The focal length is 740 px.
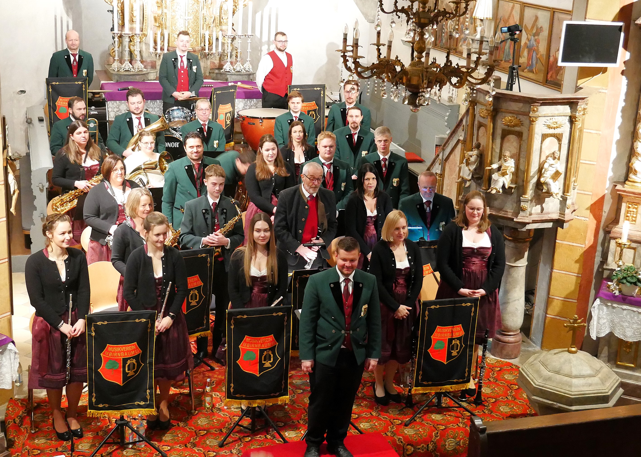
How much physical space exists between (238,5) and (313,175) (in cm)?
705

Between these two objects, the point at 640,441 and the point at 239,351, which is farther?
the point at 239,351

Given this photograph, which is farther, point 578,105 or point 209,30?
point 209,30

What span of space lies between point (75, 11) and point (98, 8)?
0.41m

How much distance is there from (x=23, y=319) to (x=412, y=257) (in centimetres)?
387

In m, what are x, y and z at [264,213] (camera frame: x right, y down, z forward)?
(-0.38, -0.10, 5.07)

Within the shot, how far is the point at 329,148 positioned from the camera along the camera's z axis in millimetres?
6602

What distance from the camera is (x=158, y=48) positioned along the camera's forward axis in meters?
11.3

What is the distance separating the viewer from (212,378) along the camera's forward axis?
5863 mm

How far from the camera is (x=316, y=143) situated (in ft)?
24.1

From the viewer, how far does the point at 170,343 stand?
16.5ft

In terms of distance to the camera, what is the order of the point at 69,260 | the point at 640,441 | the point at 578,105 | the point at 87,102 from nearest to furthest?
the point at 640,441
the point at 69,260
the point at 578,105
the point at 87,102

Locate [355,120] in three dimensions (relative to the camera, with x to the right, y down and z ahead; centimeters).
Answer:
(36, -111, 761)

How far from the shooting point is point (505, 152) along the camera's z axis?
6125 millimetres

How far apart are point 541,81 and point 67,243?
17.7 ft

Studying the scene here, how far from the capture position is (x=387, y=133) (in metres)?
6.88

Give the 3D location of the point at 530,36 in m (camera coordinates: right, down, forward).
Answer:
(2.33, -2.13, 8.21)

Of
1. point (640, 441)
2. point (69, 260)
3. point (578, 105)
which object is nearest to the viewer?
point (640, 441)

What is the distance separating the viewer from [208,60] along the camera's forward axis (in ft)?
40.0

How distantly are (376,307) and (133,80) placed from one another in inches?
311

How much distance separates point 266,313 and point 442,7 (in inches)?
270

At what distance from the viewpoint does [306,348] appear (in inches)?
177

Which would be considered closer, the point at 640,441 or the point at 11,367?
the point at 640,441
